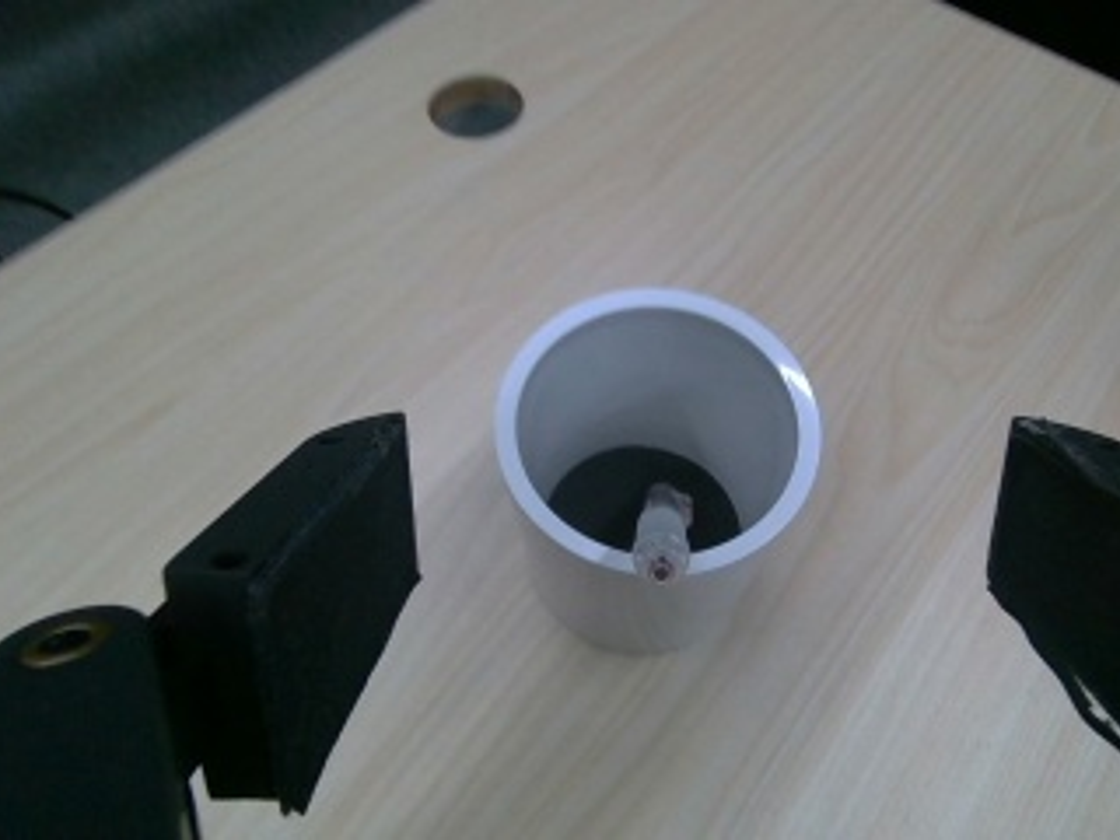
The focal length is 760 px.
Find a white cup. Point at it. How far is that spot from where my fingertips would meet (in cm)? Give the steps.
Where the fingertips would meet: pixel (706, 463), depth ≈ 11.2 cm
White cup: pixel (656, 372), depth ≈ 24.3 cm
Forward = object depth − fingertip depth = 24.3 − 11.2 = 13.1 cm
Right of the fingertips ≈ -0.3 cm
Down from the fingertips ≈ -2.1 cm
Total distance = √(forward² + right² + down²) = √(13.1² + (-0.3)² + (-2.1)²) = 13.3 cm
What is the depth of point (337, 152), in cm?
37.2
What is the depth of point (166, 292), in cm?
32.7
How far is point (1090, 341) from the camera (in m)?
0.340
